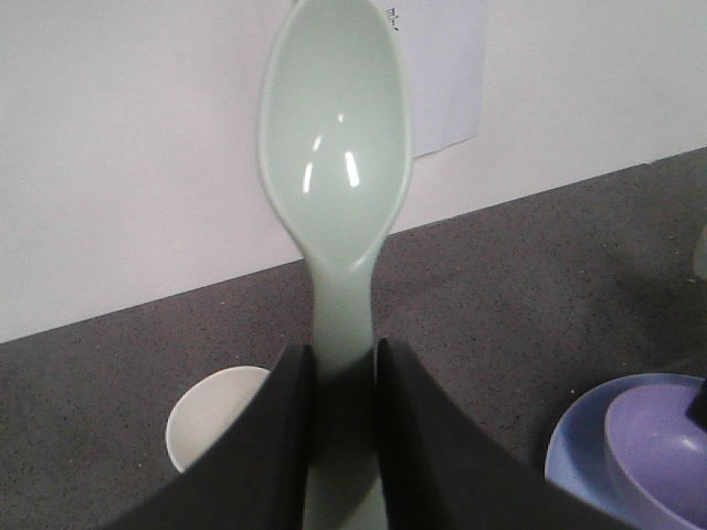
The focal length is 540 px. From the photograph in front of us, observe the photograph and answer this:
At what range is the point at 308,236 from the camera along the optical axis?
11.8 cm

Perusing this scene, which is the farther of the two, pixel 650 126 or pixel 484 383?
pixel 650 126

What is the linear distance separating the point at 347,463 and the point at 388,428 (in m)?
0.015

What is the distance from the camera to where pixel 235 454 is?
0.075 meters

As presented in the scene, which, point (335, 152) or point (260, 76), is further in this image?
point (260, 76)

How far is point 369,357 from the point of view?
0.112 metres

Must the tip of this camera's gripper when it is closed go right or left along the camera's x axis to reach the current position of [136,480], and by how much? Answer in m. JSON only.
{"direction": "left", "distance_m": 0.183}

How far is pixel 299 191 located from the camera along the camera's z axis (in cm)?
12.3

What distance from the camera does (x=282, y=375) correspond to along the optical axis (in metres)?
0.099

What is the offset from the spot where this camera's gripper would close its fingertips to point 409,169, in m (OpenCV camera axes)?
(0.015, -0.047, 0.010)

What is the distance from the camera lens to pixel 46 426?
0.535 m

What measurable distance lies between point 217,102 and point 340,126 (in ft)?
1.365

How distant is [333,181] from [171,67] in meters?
0.413

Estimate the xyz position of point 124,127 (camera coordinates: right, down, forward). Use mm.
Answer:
(-204, -106, 506)

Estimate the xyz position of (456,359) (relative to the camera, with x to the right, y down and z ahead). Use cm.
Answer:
(10.9, 11.4, 53.2)

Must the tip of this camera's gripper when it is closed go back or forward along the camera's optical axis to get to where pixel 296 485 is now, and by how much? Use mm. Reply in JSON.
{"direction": "back", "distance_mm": 42}

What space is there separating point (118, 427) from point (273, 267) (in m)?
0.239

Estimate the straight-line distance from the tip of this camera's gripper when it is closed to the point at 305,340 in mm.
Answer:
461

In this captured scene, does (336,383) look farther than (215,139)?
No

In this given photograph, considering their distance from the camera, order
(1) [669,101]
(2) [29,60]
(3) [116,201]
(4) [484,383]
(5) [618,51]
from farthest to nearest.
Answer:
1. (1) [669,101]
2. (5) [618,51]
3. (3) [116,201]
4. (4) [484,383]
5. (2) [29,60]

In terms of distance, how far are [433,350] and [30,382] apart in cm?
42.3

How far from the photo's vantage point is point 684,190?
0.673 metres

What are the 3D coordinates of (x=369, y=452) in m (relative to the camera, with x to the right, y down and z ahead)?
(0.005, 0.042, 0.108)

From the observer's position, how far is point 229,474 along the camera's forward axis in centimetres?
7.0

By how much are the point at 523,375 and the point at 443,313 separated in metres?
0.104

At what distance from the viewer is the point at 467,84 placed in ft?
1.877

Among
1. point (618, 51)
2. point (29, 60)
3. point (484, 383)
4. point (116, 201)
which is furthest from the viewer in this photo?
point (618, 51)
